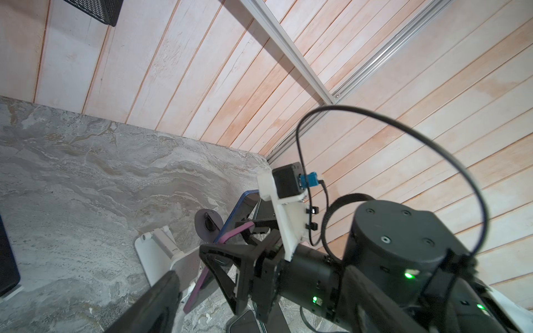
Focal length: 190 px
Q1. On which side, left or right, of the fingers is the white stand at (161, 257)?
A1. Left.

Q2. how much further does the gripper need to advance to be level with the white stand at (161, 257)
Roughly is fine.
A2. Around 7 inches.

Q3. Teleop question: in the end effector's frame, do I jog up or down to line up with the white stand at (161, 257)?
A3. Down.

